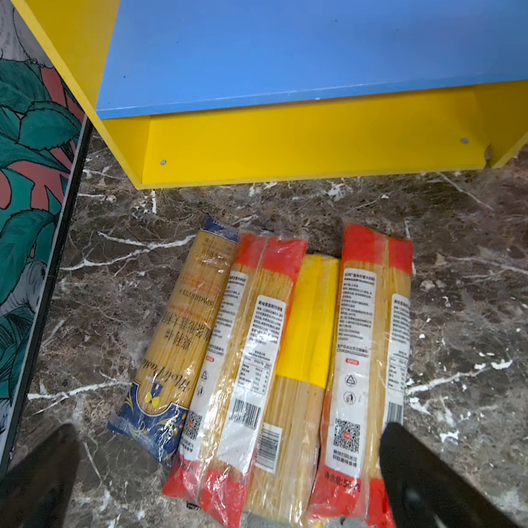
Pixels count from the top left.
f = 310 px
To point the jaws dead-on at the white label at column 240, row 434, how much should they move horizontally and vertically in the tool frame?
1.3 cm right / 19.0 cm down
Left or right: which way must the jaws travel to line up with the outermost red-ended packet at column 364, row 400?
right
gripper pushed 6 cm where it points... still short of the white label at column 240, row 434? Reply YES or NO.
YES
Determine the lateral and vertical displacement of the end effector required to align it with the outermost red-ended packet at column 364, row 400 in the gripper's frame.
13.3 cm right / 15.6 cm down
